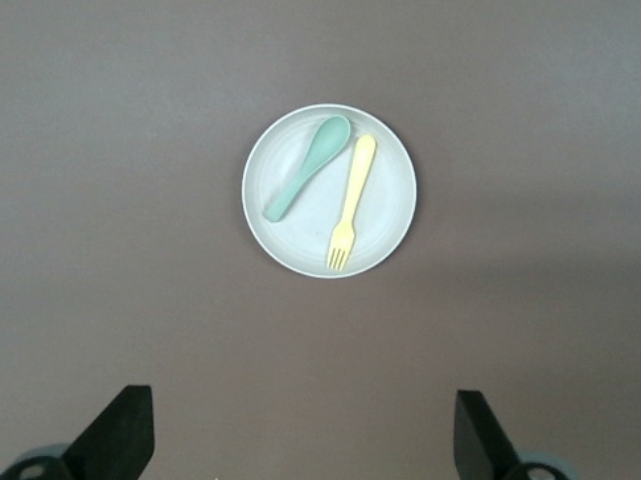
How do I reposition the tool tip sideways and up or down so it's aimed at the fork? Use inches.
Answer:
It needs 0.6 inches right and 0.4 inches up.
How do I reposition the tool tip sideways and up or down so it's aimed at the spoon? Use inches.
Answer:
It needs 0.1 inches right and 4.9 inches up.
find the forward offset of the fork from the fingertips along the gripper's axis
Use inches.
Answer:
17.4 inches from the fingertips.
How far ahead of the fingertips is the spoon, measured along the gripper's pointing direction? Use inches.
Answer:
About 16.9 inches.
